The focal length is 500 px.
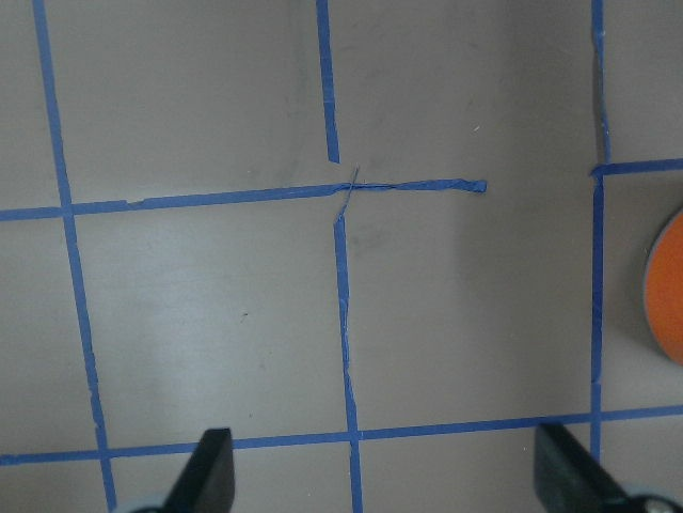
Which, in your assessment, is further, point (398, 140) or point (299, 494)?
point (299, 494)

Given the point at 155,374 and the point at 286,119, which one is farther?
the point at 155,374

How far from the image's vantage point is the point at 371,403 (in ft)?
1.595

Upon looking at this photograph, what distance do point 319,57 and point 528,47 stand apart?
0.184 meters

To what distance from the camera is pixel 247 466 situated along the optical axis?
1.624 ft

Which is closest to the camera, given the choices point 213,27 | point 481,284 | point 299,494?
point 213,27

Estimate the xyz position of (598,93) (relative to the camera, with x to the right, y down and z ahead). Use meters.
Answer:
(0.227, -0.146, 0.443)

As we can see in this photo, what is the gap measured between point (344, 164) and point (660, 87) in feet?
0.956

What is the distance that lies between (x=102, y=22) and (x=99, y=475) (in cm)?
42.7

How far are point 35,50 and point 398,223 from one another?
353 mm

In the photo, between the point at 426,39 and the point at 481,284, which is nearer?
the point at 426,39

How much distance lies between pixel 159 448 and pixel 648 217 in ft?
1.702

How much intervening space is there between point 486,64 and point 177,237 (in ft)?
1.043

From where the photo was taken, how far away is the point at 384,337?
47.6 centimetres

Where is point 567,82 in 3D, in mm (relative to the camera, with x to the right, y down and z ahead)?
(199, -155, 441)

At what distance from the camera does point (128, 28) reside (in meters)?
0.428

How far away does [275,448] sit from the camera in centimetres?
49.2

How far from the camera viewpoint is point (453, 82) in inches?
17.32

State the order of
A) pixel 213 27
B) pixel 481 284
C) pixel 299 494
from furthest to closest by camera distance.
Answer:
pixel 299 494
pixel 481 284
pixel 213 27

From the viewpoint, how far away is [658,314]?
0.462 m

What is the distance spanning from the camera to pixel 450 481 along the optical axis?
50.1cm

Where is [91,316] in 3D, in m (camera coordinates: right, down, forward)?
(-0.238, 0.057, 0.467)

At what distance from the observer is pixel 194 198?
452 millimetres

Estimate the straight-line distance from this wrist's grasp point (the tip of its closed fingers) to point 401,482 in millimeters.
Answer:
383

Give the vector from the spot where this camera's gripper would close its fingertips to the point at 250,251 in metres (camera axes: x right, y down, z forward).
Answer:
(-0.099, -0.062, 0.301)

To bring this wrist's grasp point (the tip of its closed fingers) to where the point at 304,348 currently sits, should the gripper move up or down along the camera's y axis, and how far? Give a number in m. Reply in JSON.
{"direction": "down", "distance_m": 0.031}

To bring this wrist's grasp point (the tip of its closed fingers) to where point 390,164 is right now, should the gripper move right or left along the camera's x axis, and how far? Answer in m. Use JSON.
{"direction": "right", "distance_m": 0.030}
